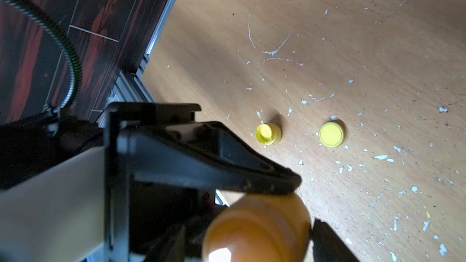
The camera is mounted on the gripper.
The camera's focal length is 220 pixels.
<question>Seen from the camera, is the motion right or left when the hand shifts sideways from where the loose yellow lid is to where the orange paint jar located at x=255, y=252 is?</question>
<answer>Left.</answer>
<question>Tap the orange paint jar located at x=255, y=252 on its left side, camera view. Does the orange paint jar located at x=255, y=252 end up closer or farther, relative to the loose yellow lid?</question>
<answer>Closer.</answer>
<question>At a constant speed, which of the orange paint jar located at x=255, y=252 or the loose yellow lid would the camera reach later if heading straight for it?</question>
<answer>The loose yellow lid.</answer>
